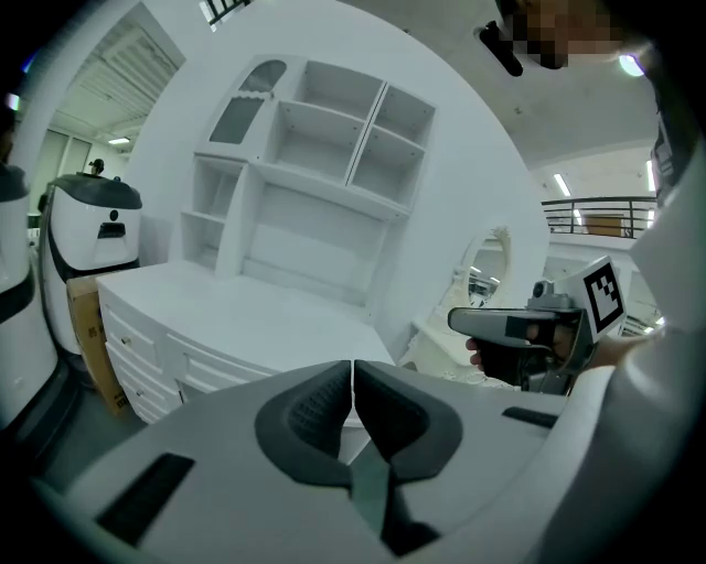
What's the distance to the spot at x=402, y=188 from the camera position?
81.8 cm
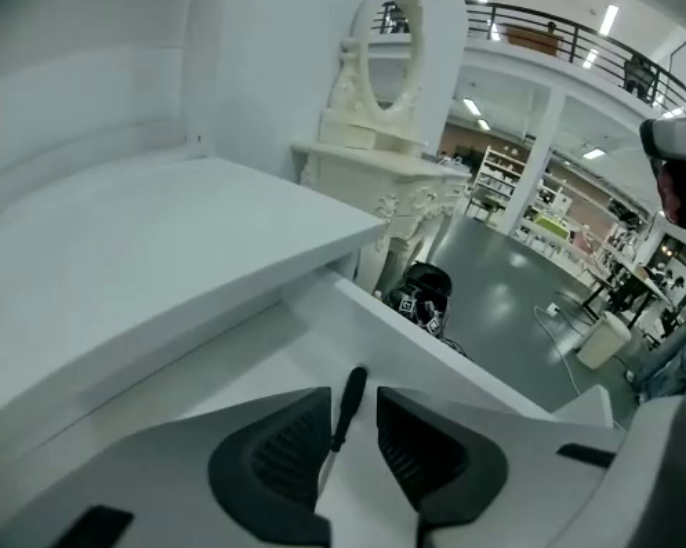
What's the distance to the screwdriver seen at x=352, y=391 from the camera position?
16.6 cm
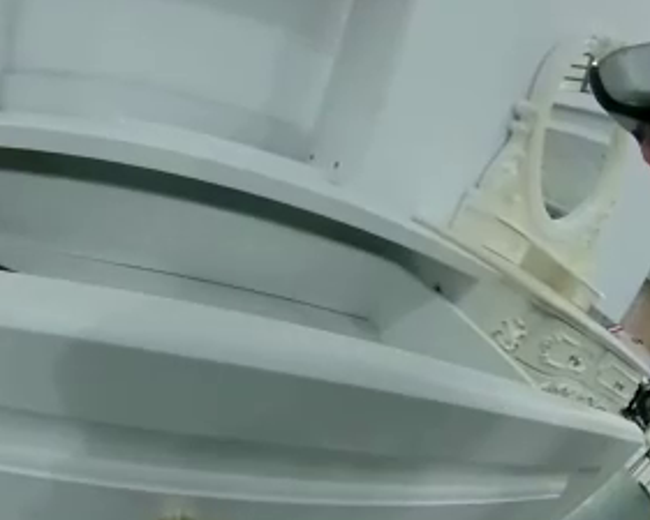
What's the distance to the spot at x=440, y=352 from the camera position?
36.5 cm
